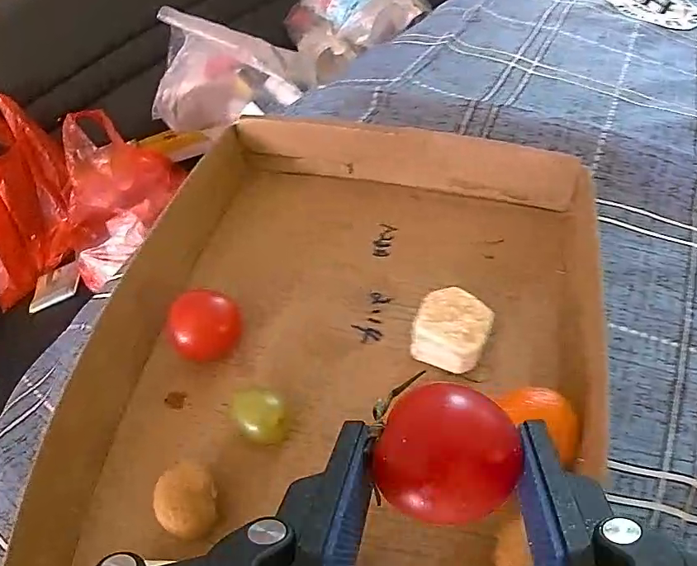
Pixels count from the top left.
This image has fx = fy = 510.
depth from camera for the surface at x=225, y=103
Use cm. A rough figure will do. 79 cm.
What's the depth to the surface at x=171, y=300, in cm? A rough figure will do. 26 cm.
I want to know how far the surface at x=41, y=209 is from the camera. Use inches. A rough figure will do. 32 in.
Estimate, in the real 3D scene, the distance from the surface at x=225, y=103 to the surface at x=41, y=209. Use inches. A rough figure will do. 16 in.
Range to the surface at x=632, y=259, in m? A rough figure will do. 0.24 m.
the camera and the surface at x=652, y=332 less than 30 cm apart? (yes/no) Yes.
